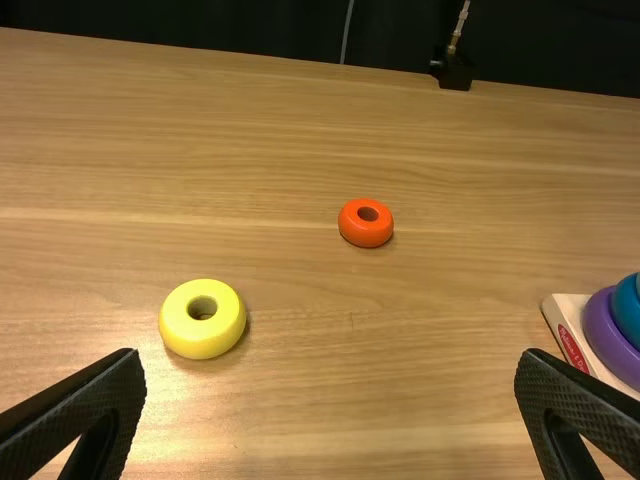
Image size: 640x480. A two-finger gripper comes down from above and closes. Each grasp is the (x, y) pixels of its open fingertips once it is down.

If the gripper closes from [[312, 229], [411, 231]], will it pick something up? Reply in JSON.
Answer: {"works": true}

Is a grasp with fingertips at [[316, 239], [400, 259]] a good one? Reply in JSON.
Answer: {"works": false, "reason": "slips"}

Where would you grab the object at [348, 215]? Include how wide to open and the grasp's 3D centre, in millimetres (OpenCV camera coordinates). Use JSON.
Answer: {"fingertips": [[325, 218], [403, 240]], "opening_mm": 64, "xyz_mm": [32, -7, 311]}

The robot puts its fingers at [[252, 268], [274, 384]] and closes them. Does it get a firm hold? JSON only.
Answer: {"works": false, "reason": "slips"}

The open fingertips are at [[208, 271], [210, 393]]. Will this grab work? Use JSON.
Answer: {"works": true}

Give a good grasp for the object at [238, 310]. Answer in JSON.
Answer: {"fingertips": [[140, 337], [263, 315]]}

